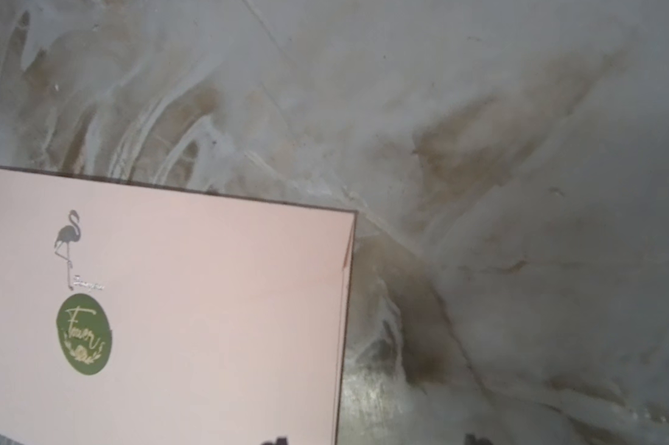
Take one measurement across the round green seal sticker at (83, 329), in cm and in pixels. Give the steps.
Actual span ≈ 3.0 cm
Edge pixels: (74, 294), (95, 373)
Apparent span = √((95 - 74)² + (373 - 294)²) = 82 px
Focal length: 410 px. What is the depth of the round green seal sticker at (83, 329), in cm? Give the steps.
Distance = focal length · actual span / apparent span = 410 · 3.0 / 82 = 15.0 cm
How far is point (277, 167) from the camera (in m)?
0.13
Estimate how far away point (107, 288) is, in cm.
15.4
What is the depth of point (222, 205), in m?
0.14
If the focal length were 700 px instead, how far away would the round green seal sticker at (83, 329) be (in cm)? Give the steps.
Distance = focal length · actual span / apparent span = 700 · 3.0 / 82 = 25.6 cm
